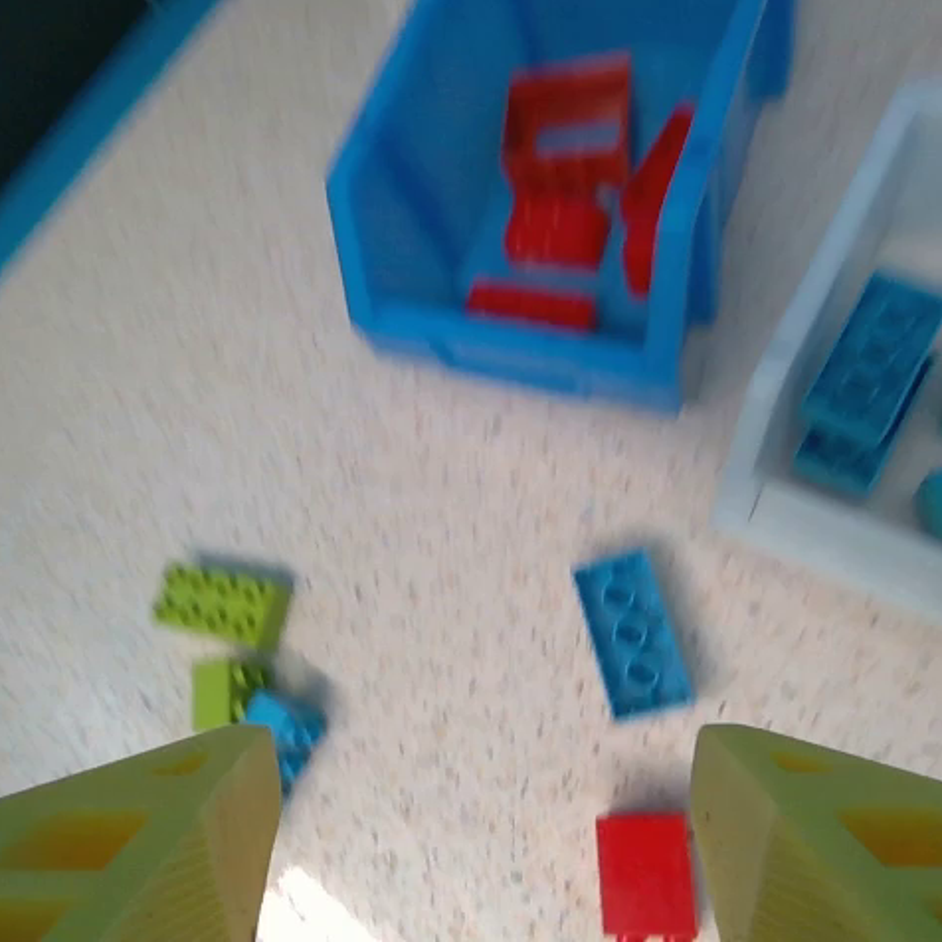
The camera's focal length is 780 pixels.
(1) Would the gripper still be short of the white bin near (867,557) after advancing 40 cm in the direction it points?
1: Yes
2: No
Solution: 2
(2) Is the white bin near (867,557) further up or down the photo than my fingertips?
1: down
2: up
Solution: 2
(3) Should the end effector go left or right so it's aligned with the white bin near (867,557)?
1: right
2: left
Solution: 1
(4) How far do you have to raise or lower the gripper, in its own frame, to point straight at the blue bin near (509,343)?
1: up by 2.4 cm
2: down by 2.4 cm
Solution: 2
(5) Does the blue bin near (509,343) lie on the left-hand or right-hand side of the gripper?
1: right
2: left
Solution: 1
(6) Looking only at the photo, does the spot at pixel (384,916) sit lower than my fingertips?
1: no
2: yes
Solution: 2
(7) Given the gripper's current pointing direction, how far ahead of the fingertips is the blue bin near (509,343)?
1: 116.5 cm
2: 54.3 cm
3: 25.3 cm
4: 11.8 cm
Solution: 3
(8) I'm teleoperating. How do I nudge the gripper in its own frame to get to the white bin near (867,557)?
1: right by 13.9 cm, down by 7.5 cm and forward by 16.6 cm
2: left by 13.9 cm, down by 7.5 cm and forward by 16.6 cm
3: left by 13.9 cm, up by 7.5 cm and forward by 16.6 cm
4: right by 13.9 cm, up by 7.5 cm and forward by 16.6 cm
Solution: 1
